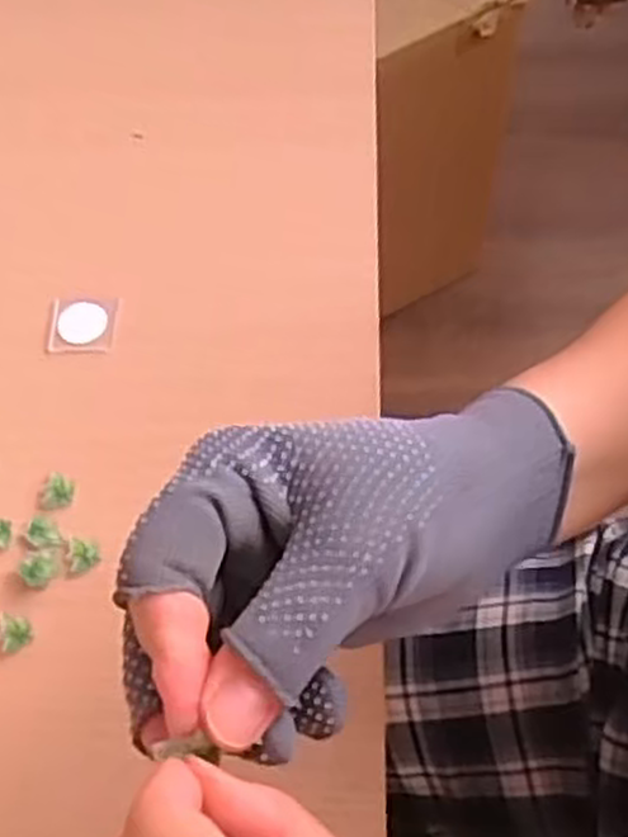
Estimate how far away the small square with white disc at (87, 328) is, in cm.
45.0
